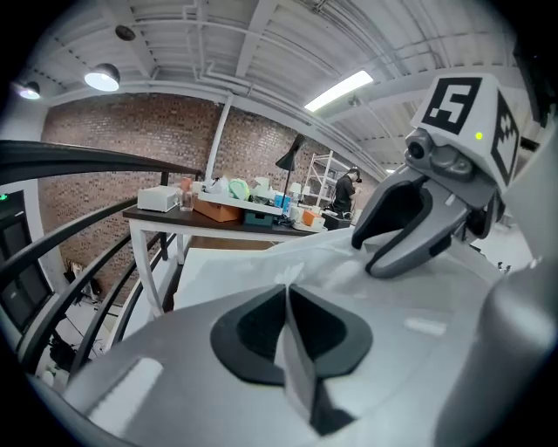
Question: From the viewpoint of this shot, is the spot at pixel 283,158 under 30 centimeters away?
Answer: No

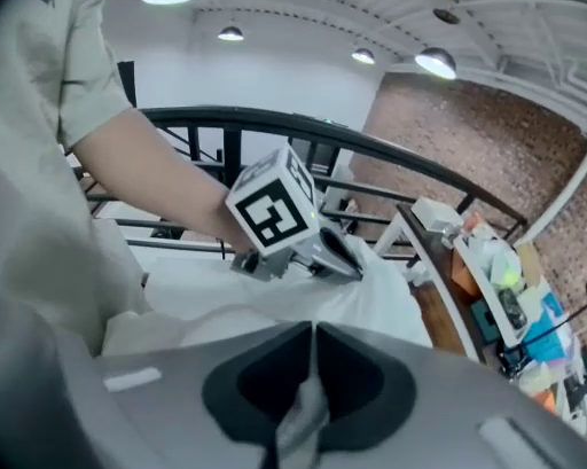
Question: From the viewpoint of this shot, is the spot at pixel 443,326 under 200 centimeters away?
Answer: Yes

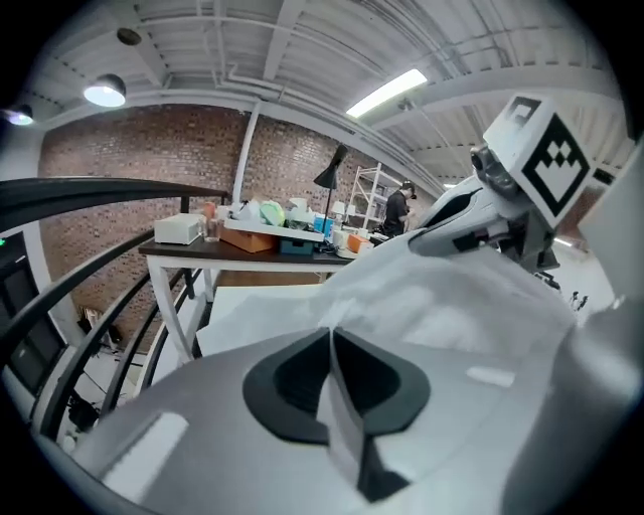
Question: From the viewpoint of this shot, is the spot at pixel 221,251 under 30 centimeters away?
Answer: No

